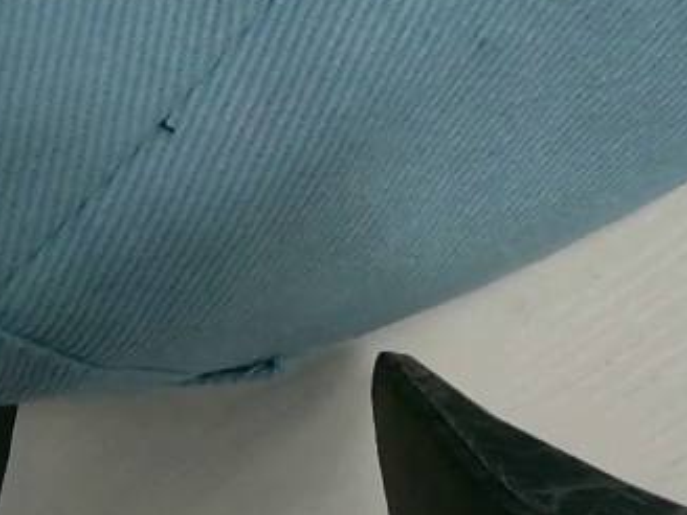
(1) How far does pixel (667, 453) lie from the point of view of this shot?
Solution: ~18.5 centimeters
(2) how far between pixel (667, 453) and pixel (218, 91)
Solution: ~13.0 centimeters
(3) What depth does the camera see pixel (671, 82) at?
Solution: ~14.7 centimeters
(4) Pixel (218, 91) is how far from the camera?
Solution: ~11.1 centimeters
